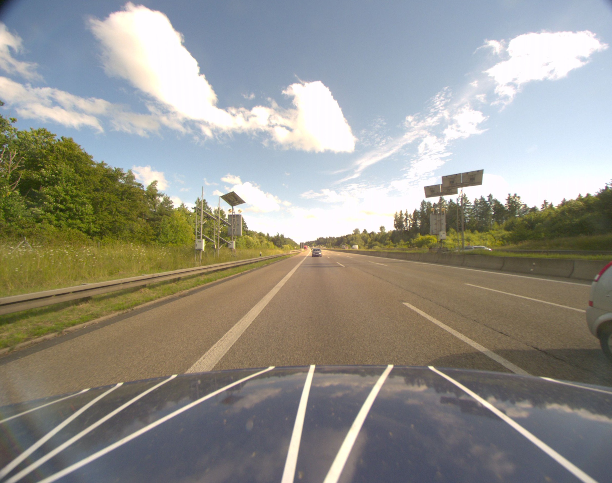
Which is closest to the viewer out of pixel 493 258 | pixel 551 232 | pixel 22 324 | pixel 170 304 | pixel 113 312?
pixel 22 324

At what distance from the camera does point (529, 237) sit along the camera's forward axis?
43.0m

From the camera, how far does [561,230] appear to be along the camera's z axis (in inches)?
1552

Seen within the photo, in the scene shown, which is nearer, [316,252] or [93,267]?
[93,267]

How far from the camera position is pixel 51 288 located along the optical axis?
8.14m

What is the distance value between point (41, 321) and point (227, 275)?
884 cm

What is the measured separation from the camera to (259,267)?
66.4 ft

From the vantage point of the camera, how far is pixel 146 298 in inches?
303

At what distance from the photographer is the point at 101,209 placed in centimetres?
4370

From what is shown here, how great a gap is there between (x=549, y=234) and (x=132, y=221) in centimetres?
8742

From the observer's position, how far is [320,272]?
613 inches

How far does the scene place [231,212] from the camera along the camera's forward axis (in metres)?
22.8

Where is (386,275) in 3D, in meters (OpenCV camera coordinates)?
(4.56, 1.93, 12.80)

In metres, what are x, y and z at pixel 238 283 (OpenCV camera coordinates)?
(-3.28, 2.09, 11.29)

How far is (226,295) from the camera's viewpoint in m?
8.58

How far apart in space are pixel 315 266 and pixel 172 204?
6152cm

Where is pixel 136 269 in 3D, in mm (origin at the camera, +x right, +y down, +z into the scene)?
(-8692, 1454, 12108)

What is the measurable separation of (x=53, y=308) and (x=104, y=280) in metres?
6.23

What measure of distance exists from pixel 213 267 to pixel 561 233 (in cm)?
5607

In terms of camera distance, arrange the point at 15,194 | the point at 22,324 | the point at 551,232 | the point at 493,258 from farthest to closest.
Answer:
the point at 551,232 → the point at 15,194 → the point at 493,258 → the point at 22,324

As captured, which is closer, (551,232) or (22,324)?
(22,324)

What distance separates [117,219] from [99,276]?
4044 cm

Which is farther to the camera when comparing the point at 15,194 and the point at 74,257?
the point at 15,194
